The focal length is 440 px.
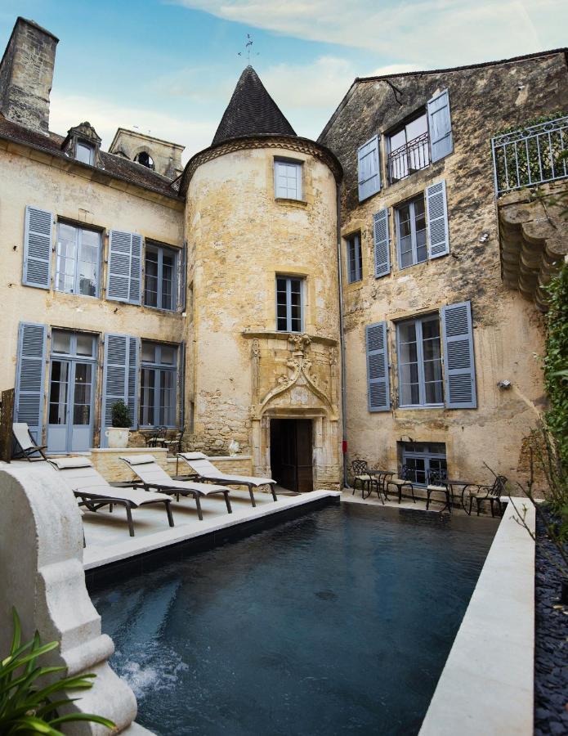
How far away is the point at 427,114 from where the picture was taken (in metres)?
10.4

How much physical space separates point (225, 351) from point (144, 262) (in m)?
3.53

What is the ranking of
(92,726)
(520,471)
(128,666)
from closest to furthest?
(92,726) < (128,666) < (520,471)

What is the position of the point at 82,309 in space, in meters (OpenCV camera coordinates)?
(-4.64, -1.35, 10.16)

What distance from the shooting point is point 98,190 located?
10.7 metres

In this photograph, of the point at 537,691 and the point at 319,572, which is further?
the point at 319,572

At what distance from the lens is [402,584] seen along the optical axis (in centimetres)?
383

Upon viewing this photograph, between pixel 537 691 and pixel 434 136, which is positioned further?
pixel 434 136

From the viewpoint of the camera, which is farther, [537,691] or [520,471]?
[520,471]

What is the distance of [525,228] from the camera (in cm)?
545

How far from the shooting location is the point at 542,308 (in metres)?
8.02

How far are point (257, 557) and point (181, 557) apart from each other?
78 cm

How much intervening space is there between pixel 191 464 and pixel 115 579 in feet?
11.2

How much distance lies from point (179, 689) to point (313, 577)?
1.86 metres

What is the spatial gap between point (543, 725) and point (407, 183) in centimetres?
1088

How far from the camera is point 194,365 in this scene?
411 inches

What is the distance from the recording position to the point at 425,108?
10.6m

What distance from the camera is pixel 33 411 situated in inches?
362

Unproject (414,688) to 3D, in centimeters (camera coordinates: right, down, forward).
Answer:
(70, 171, 234)

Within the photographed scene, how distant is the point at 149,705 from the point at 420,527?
4.69 meters

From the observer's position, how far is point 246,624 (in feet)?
10.1

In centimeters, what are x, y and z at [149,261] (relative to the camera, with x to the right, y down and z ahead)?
(-360, -285, 1177)

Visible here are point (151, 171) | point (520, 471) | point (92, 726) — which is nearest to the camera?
point (92, 726)
